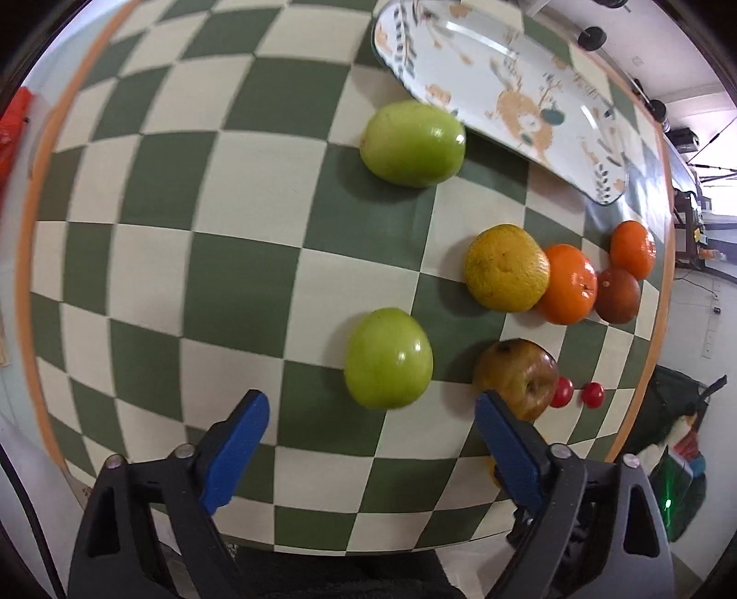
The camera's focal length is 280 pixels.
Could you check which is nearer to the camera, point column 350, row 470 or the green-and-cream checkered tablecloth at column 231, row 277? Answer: the green-and-cream checkered tablecloth at column 231, row 277
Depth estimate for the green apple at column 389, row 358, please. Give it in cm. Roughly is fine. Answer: 15cm
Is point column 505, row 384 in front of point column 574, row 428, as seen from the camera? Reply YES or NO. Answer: YES
